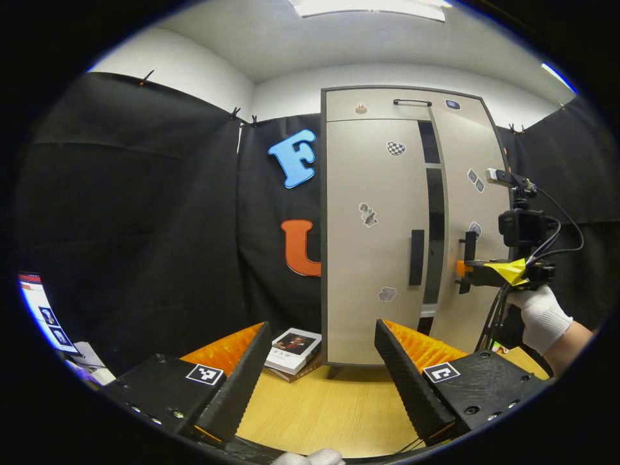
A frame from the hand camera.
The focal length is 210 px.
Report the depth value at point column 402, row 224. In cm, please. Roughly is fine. roughly 46 centimeters
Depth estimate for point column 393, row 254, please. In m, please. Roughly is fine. roughly 0.47 meters
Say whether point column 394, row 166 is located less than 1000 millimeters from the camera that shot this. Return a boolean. true
